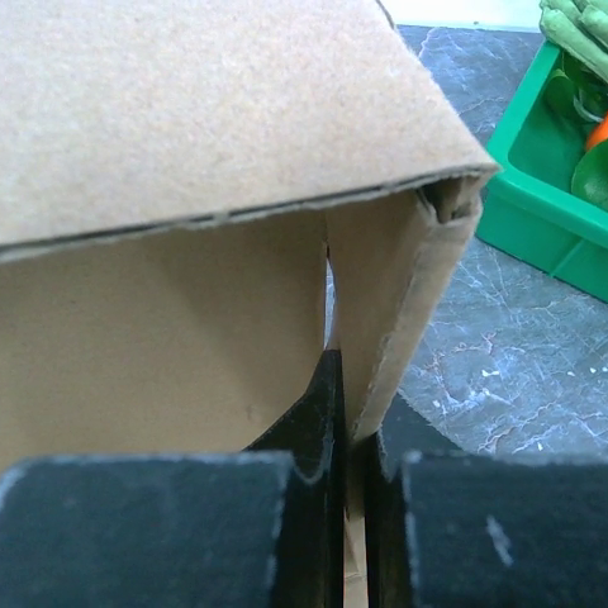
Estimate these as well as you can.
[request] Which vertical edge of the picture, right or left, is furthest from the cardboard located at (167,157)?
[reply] right
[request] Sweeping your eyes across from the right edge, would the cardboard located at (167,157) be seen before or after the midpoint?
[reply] after
